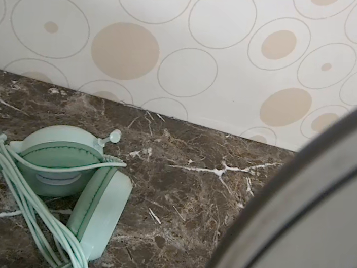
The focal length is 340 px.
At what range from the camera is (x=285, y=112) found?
0.682 m

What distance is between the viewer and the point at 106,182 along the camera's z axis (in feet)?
1.274

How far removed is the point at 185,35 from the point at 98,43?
0.133 m

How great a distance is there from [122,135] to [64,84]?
4.83 inches

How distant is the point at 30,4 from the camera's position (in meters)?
0.458

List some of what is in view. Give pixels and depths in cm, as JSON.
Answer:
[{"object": "mint-green headphones", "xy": [26, 223], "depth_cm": 41.7}]

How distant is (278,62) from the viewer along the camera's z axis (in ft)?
1.888

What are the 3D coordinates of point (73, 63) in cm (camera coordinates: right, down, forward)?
(-16.5, -10.5, 53.8)

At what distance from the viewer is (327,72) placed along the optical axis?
1.982 ft

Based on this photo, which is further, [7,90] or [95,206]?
[7,90]

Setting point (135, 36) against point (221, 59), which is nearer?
point (135, 36)

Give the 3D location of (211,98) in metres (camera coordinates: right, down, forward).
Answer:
(0.062, -0.062, 0.631)

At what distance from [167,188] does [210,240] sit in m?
0.099

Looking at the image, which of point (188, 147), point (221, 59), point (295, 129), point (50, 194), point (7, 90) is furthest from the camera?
point (295, 129)

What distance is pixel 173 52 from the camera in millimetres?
542

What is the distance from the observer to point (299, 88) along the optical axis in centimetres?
63.0

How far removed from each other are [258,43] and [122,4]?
22.2 centimetres

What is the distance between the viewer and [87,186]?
1.265 ft
